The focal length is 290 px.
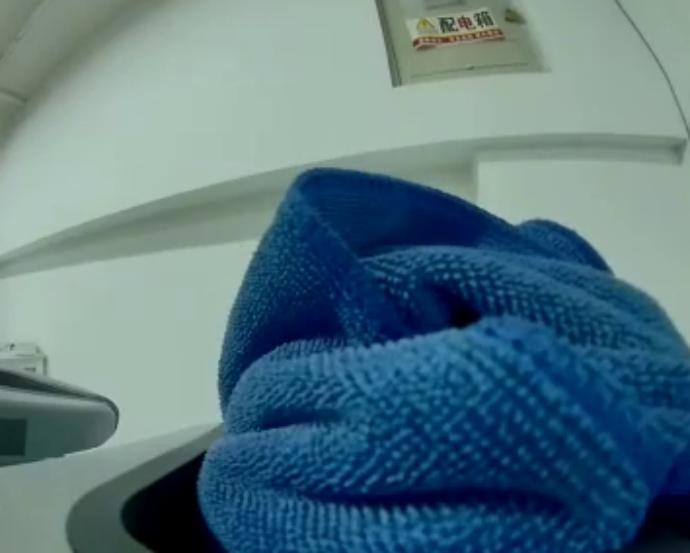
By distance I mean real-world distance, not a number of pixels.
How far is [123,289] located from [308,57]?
1.300 metres

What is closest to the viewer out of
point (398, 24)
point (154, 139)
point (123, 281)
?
point (398, 24)

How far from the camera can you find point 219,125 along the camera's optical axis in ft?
3.098

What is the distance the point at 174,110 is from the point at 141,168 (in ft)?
0.946

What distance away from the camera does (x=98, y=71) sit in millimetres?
1327

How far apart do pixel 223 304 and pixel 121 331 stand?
0.648 metres

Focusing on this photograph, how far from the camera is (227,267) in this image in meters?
1.061

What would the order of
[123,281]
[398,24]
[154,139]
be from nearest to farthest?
1. [398,24]
2. [154,139]
3. [123,281]

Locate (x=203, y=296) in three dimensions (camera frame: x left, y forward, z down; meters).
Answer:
(0.552, 1.071, 0.079)

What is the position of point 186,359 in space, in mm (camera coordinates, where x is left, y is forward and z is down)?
(638, 1060, 337)

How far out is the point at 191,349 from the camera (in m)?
1.060

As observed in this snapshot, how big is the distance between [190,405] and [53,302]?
1.365 m

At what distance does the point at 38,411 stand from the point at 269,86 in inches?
43.71

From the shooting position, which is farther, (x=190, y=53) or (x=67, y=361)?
(x=67, y=361)

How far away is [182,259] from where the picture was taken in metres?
1.118

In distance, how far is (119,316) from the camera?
118.3cm

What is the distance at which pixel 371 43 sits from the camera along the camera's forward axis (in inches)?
33.01

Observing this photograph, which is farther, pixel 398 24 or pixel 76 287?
pixel 76 287

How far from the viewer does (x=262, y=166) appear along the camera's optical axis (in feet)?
2.844

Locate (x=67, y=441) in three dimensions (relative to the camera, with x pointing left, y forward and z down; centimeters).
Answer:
(13.6, 9.6, 8.3)

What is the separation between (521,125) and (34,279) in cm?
290.8

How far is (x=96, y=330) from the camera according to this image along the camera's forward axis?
48.15 inches

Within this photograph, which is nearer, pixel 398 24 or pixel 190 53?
pixel 398 24
